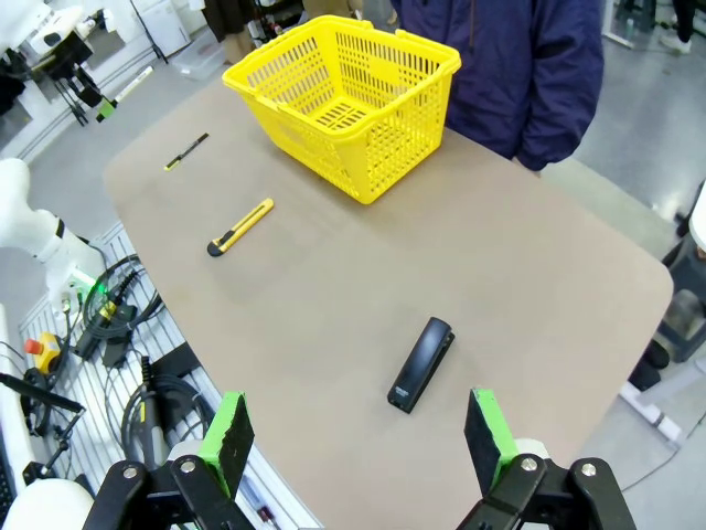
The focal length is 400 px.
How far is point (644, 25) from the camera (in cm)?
227.2
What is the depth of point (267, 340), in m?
0.566
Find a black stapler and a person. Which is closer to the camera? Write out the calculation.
Black stapler: pixel (421, 366), depth ~ 45.8 cm
Person: pixel (519, 66), depth ~ 63.0 cm
Comparison: 45.8 < 63.0
Answer: black stapler
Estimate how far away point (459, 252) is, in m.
0.574
